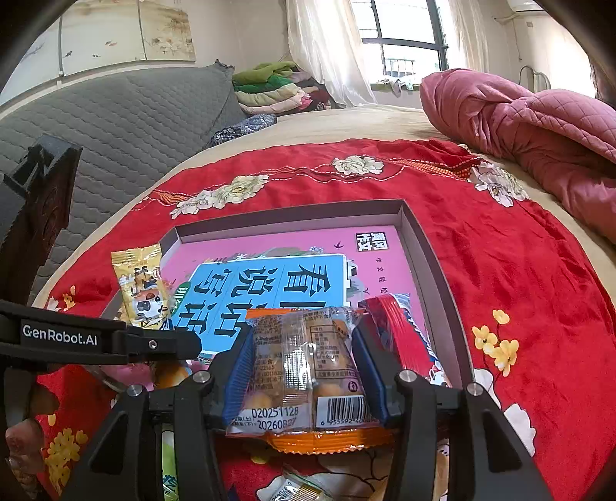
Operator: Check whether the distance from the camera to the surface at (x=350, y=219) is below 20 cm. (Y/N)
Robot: N
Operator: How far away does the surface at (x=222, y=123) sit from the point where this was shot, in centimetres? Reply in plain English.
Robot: The surface at (x=222, y=123) appears at a camera distance of 119.1 cm.
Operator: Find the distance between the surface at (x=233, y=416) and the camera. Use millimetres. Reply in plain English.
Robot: The range from the camera to the surface at (x=233, y=416) is 69 mm.
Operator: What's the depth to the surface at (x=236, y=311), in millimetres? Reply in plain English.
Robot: Looking through the camera, the surface at (x=236, y=311) is about 192 mm away.
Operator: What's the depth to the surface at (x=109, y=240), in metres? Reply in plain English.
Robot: The camera sees the surface at (x=109, y=240) at a depth of 0.373 m.
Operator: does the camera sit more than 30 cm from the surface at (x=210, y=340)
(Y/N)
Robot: N
